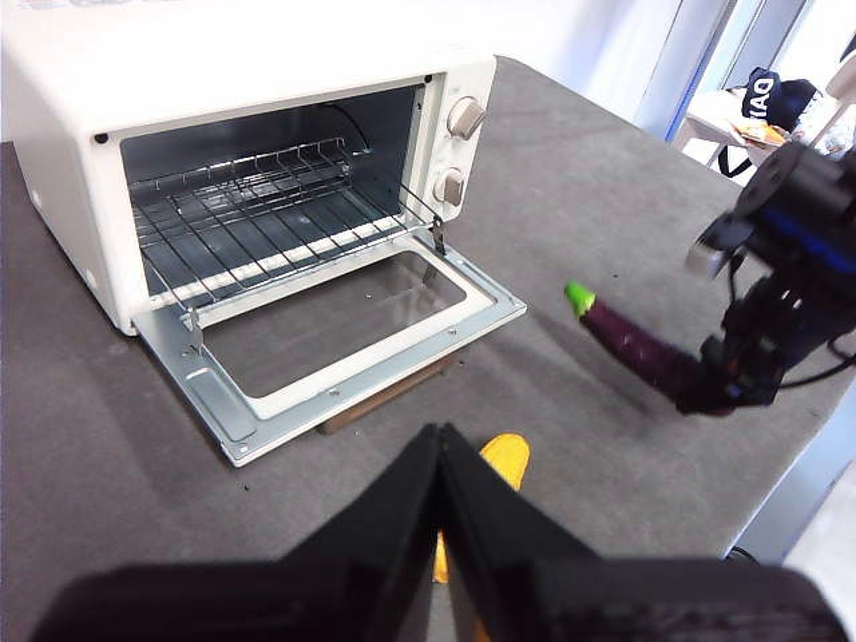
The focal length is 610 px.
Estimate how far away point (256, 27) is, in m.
0.502
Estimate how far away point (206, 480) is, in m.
0.431
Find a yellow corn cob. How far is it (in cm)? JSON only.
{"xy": [506, 451], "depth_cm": 44.6}
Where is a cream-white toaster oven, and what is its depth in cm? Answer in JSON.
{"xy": [248, 167], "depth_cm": 64.6}
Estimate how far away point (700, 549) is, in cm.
46.1
